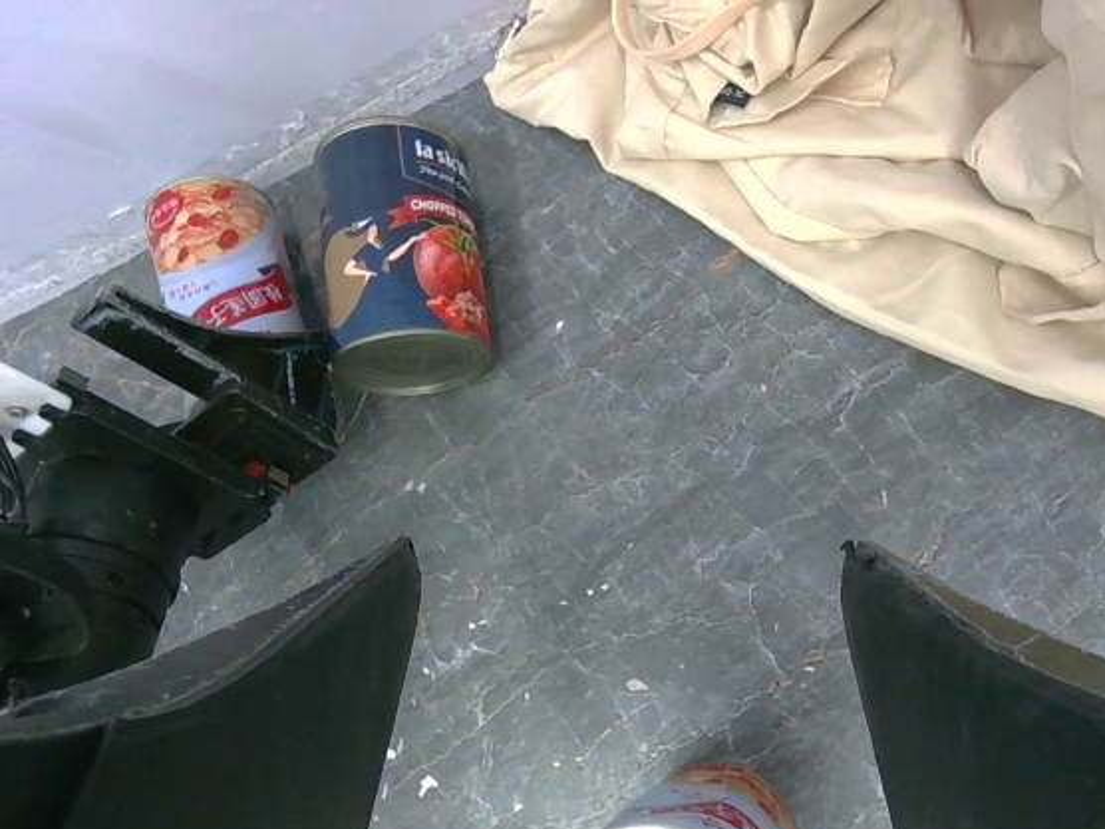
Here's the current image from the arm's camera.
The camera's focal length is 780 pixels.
To carry something from the white-and-red can at pixel 213,233 over to the dark can at pixel 408,319, which direction in the camera image does the arm travel, right or left?
Right
Would nudging the camera rightward bring the cloth at pixel 1022,187 closer to the middle of the view?
Yes
If the robot turns its camera a little to the right, does the cloth at pixel 1022,187 move toward the middle of the view?
Yes
If a zoomed-in crop is centered on the white-and-red can at pixel 213,233 and I want it on the dark can at pixel 408,319 instead, which way do I slide the crop, left or right?
Right
